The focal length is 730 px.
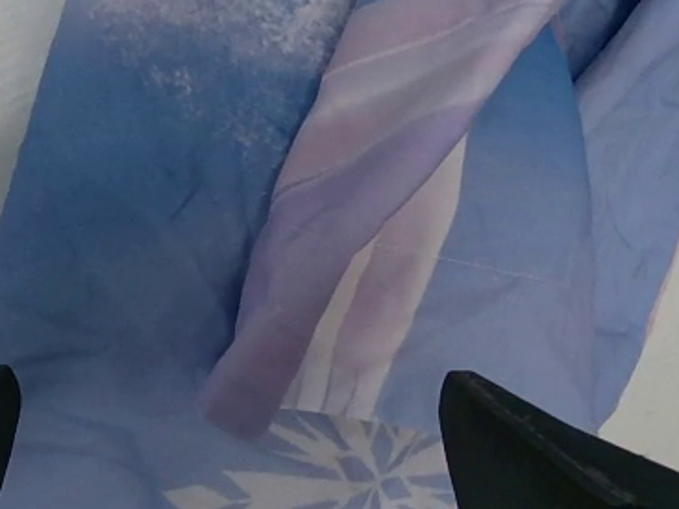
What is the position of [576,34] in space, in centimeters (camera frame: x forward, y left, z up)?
(27.0, -8.2, 7.7)

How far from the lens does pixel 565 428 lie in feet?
0.364

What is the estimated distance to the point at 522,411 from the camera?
0.389 feet

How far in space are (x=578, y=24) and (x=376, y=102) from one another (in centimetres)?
12.0

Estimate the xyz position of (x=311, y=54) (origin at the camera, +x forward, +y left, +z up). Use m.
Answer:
(0.209, 0.008, 0.056)

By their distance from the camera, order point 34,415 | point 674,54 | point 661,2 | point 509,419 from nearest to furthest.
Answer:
1. point 509,419
2. point 34,415
3. point 661,2
4. point 674,54

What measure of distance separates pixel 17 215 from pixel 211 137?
0.188 feet

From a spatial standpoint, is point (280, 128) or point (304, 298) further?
point (280, 128)

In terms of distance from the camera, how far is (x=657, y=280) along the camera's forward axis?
1.074 ft

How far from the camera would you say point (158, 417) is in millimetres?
200

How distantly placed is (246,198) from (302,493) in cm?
8.8

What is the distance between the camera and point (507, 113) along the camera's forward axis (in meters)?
0.218

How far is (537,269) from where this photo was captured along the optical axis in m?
0.221

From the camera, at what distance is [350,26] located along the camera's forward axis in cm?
20.0

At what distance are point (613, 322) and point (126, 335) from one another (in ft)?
0.694

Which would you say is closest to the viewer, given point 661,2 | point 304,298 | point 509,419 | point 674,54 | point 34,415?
point 509,419

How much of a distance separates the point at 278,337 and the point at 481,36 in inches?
3.47

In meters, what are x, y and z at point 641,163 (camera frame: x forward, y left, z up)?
(0.313, -0.122, 0.036)

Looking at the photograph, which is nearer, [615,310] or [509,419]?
[509,419]

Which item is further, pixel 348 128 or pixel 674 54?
pixel 674 54

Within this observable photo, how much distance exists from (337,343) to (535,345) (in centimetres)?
6.2

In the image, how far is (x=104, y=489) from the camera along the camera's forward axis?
0.709 feet

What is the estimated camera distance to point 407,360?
0.677 feet
